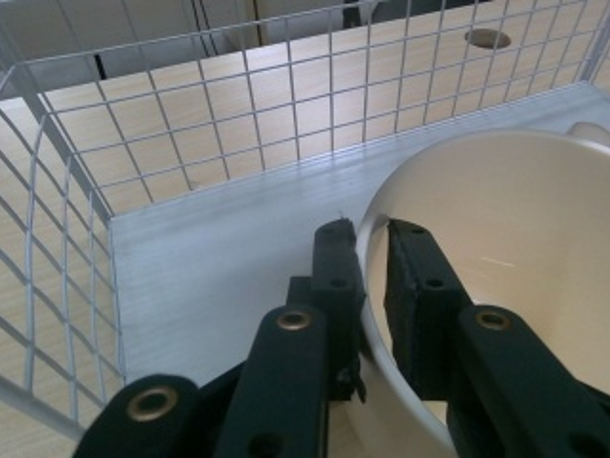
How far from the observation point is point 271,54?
0.43m

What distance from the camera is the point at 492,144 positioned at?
0.501 ft

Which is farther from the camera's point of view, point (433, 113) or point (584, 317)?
point (433, 113)

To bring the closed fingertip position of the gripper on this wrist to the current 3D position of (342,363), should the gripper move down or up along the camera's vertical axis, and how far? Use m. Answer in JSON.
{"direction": "down", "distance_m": 0.019}

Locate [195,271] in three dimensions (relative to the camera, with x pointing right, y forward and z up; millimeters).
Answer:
(-61, 234, -24)

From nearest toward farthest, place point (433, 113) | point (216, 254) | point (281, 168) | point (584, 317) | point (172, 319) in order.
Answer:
point (584, 317) → point (172, 319) → point (216, 254) → point (281, 168) → point (433, 113)

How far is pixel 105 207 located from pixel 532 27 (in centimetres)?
48.0

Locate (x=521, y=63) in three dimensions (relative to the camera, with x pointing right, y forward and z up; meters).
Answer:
(0.212, 0.391, 0.162)

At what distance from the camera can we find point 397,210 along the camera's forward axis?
0.15m

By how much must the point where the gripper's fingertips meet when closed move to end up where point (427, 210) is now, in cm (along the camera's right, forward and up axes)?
(3.3, 5.2, 1.5)

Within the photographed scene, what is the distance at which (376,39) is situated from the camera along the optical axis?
0.45 meters

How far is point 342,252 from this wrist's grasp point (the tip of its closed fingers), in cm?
2.0

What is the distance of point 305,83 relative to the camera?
390 millimetres

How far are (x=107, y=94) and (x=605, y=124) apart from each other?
428 millimetres

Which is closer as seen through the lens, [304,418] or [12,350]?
[304,418]

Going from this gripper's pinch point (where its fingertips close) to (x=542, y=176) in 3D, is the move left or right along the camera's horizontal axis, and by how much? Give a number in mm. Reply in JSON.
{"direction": "right", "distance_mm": 78}

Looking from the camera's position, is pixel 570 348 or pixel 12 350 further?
pixel 12 350

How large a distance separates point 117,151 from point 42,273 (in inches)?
4.65

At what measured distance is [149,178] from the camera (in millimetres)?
309

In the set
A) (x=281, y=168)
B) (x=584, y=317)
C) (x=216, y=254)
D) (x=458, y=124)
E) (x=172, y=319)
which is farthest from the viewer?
(x=458, y=124)

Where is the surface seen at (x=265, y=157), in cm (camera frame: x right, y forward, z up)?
(-2.9, 31.3, 5.4)

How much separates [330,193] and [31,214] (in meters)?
0.16

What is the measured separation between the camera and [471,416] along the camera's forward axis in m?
0.07

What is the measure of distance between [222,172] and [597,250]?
23.8 cm

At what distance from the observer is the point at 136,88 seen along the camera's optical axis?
40.2 centimetres

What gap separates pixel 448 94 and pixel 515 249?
8.96 inches

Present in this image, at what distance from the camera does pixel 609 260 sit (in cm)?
15.6
